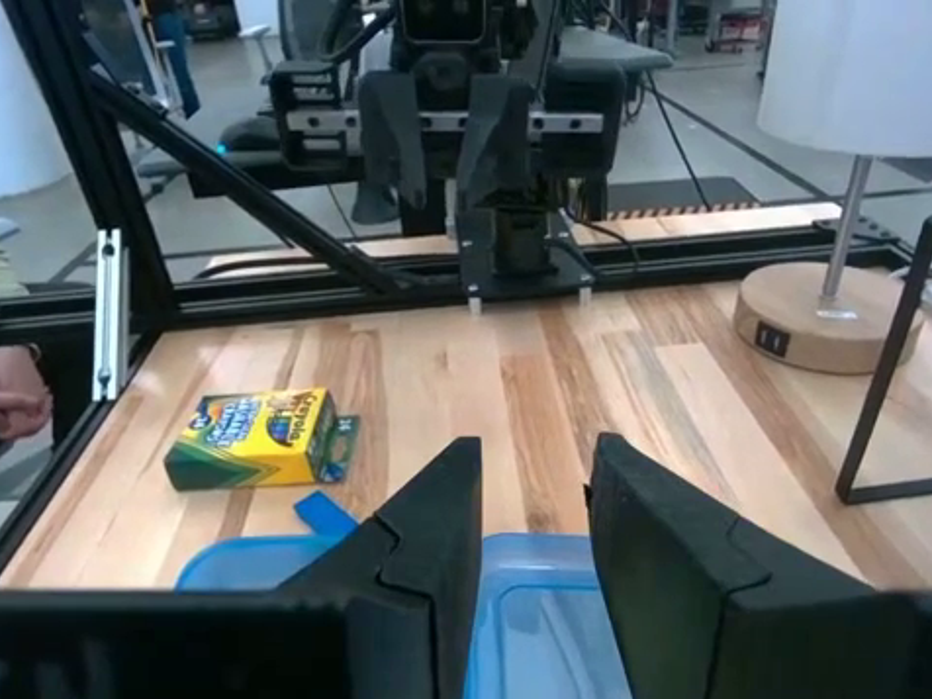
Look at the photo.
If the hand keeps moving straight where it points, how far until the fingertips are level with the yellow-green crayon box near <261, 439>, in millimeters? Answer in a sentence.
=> The approach-axis offset between the TCP and the yellow-green crayon box near <261, 439> is 284 mm.
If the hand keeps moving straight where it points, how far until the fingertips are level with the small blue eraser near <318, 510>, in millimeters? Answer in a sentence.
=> The approach-axis offset between the TCP and the small blue eraser near <318, 510> is 249 mm.
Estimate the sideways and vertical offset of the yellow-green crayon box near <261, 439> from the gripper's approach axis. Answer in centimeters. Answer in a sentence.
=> The in-plane displacement from the gripper axis to the yellow-green crayon box near <261, 439> amounts to 15.2 cm left and 14.8 cm down.
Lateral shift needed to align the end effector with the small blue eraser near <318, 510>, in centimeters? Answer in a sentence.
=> For the fingers to line up with the small blue eraser near <318, 510>, the hand should shift 10.8 cm left.
